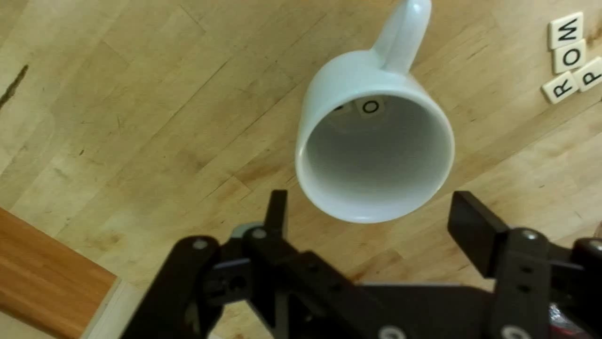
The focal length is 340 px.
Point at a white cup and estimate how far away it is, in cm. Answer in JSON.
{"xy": [375, 151], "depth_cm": 25.2}
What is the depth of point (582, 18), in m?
0.227
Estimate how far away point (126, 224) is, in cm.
34.6
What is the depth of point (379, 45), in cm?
20.6
